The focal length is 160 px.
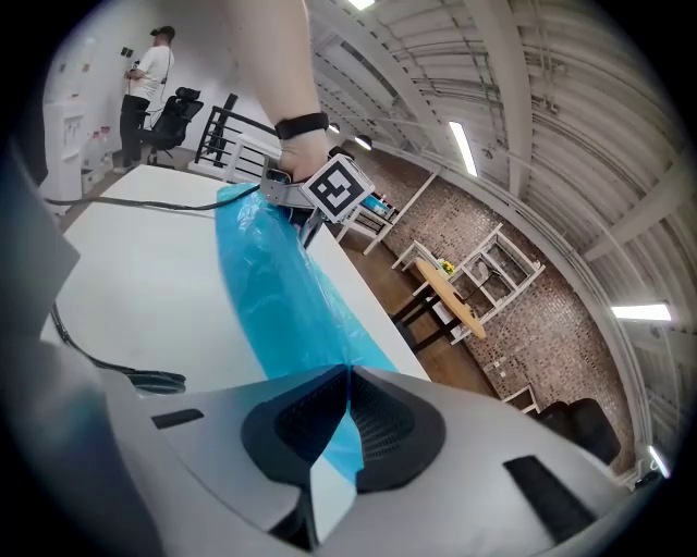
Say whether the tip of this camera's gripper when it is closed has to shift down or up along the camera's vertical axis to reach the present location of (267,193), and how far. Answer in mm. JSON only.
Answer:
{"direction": "up", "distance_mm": 183}

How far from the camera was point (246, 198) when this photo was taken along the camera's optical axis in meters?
0.252

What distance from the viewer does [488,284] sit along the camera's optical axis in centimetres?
261.5

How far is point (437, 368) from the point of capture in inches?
69.77

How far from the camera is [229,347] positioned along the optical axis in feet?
0.495

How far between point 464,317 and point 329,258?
1194 millimetres

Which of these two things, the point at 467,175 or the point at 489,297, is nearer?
the point at 489,297

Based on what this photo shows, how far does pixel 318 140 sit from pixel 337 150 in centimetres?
212.3

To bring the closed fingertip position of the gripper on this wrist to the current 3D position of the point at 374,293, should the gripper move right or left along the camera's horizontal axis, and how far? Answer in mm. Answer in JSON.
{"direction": "right", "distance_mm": 329}

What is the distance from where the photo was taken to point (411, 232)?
393.5 cm

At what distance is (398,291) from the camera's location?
2.741 meters

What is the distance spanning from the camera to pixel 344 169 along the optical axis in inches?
6.88

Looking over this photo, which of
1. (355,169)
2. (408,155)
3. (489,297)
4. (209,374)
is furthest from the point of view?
(408,155)

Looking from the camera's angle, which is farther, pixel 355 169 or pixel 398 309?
pixel 398 309

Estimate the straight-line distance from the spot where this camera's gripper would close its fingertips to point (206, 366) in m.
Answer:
0.141

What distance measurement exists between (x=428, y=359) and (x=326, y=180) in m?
2.184

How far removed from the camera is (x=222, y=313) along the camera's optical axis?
17.1cm

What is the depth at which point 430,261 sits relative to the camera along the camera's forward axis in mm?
2896

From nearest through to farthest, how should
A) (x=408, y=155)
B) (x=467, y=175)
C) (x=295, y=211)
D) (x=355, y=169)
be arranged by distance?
(x=355, y=169)
(x=295, y=211)
(x=467, y=175)
(x=408, y=155)

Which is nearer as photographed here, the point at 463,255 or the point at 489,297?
the point at 489,297

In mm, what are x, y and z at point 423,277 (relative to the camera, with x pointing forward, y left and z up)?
(3652, -1703, 94)

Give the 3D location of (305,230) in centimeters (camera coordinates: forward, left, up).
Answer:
(23.2, 6.5, 7.6)

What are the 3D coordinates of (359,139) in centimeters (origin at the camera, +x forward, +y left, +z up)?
(356.4, -26.4, 378.0)

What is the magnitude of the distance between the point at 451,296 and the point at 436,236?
8.847ft

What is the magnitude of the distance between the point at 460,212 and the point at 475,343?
2.778 metres

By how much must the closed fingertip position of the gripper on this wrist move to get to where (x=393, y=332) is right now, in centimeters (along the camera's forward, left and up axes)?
(24.4, -10.4, -5.9)

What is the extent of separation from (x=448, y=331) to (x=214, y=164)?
13.162 feet
